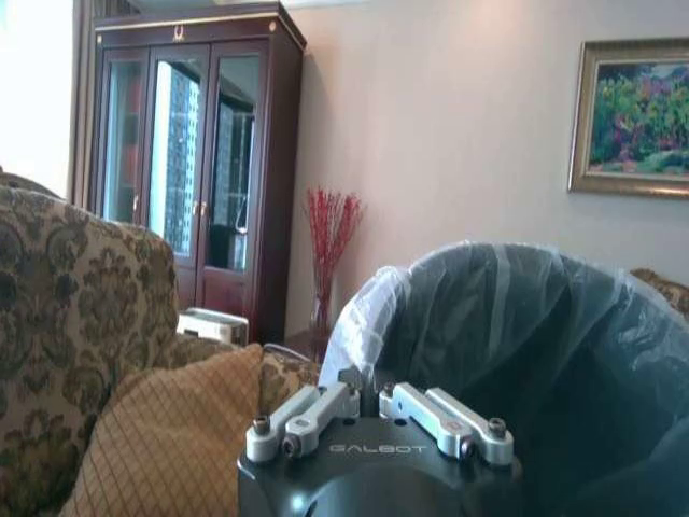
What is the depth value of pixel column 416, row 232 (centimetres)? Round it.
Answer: 228 cm or so.
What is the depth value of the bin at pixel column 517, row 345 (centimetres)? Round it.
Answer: 26 cm or so.
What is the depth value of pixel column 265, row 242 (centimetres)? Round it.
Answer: 221 cm or so.
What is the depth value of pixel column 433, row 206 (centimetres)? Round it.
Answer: 225 cm or so.
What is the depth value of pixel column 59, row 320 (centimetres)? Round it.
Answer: 84 cm or so.
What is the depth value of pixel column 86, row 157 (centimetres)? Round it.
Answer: 263 cm or so.
